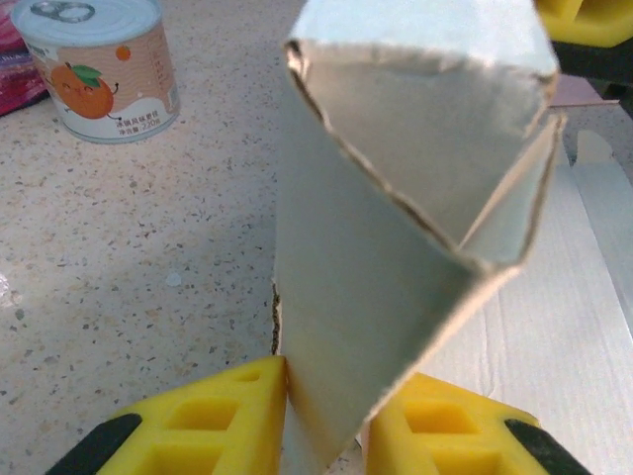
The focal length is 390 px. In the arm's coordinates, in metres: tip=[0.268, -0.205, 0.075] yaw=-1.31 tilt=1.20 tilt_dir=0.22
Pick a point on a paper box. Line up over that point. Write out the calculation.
Paper box: pixel (418, 153)
Spot straight below the gripper: (321, 378)
Error right in the image ≈ 0.005 m
Error up in the image ≈ -0.001 m
Image right, in the arm's axes = (cos(yaw), sin(yaw)) = (cos(-1.31), sin(-1.31)) = (0.258, -0.966)
Image up, in the arm's axes = (-sin(yaw), cos(yaw)) = (0.966, 0.258)
Move = error right * image right + error up * image up = 0.005 * (0.258, -0.966) + (-0.001) * (0.966, 0.258) = (0.000, -0.005) m
Target = tip + move = (0.268, -0.205) + (0.000, -0.005) = (0.268, -0.210) m
Distance to move = sqrt(0.000^2 + (-0.005)^2) = 0.005 m
Already lined up (within 0.02 m)? 0.005 < 0.02, so yes
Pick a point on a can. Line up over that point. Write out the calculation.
Can: pixel (100, 51)
Spot straight below the gripper: (321, 378)
Error right in the image ≈ -0.115 m
Error up in the image ≈ 0.163 m
Image right, in the arm's axes = (cos(yaw), sin(yaw)) = (cos(-1.31), sin(-1.31)) = (0.258, -0.966)
Image up, in the arm's axes = (-sin(yaw), cos(yaw)) = (0.966, 0.258)
Move = error right * image right + error up * image up = -0.115 * (0.258, -0.966) + 0.163 * (0.966, 0.258) = (0.128, 0.153) m
Target = tip + move = (0.268, -0.205) + (0.128, 0.153) = (0.396, -0.052) m
Distance to move = sqrt(0.128^2 + 0.153^2) = 0.199 m
Already lined up (within 0.02 m)? 0.199 >= 0.02, so no
